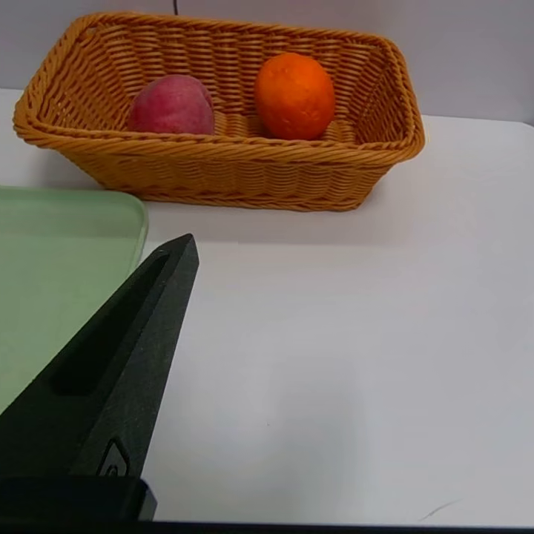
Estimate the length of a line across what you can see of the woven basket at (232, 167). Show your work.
Physical size ≈ 29.3 cm
Edges: (22, 95), (422, 131)
Apparent size = √((422 - 22)² + (131 - 95)²) = 402 px
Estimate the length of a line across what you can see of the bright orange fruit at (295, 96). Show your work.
Physical size ≈ 7.0 cm
Edges: (254, 96), (334, 96)
Apparent size = 334 - 254 = 80 px
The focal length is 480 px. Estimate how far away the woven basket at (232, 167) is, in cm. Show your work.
Distance = focal length × physical size / apparent size = 480 × 29.3 / 402 = 35.0 cm
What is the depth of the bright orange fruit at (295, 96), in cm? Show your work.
Distance = focal length × physical size / apparent size = 480 × 7.0 / 80 = 42.0 cm
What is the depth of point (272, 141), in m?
0.337
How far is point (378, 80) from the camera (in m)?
0.458
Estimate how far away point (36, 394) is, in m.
0.077
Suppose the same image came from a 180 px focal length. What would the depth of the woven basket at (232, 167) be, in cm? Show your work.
Distance = focal length × physical size / apparent size = 180 × 29.3 / 402 = 13.1 cm
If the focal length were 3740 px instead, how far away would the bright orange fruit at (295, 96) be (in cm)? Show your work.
Distance = focal length × physical size / apparent size = 3740 × 7.0 / 80 = 327.2 cm
